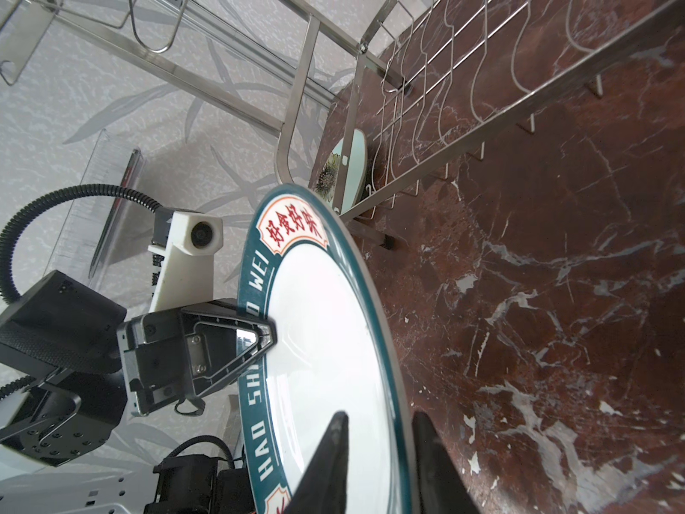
Operator: Does reaching the white dark-outlined plate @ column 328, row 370 mean moving the hand left or right?
Robot: left
Operator: How far must the jaws travel forward to reach the level of the white dark-outlined plate, in mm? No need to be exact. Leave out the unit.
Robot: 51
